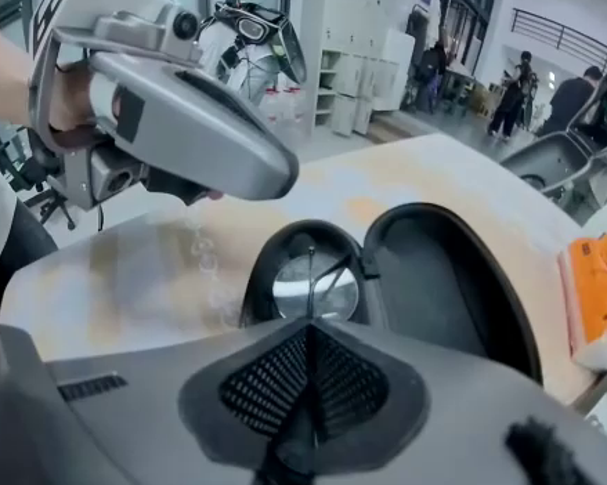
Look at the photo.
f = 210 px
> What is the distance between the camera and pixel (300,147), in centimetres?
195.9 cm
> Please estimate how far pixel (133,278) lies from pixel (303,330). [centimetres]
14.9 cm
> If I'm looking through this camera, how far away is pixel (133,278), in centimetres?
14.9 cm
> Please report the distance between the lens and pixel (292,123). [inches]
82.9 in
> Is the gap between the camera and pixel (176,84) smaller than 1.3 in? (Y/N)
N
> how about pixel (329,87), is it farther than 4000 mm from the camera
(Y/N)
N
